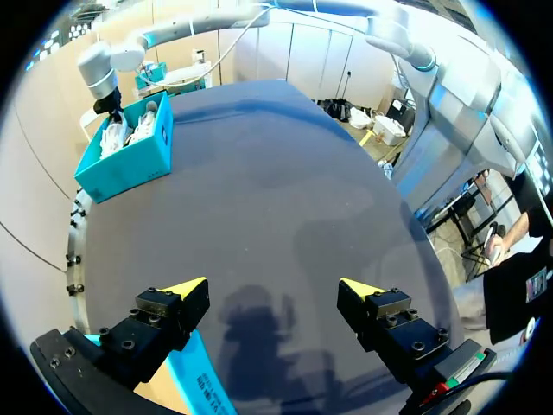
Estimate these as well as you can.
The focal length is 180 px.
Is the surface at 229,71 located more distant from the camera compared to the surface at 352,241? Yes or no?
Yes
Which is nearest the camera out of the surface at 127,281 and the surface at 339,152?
The surface at 127,281
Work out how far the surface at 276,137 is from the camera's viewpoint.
0.565 meters
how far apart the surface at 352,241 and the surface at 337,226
0.051 meters
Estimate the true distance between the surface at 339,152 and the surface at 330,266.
0.378 meters
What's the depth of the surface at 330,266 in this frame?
0.356 meters
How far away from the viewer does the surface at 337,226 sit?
0.408 meters
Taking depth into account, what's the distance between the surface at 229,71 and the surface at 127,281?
2.299 meters
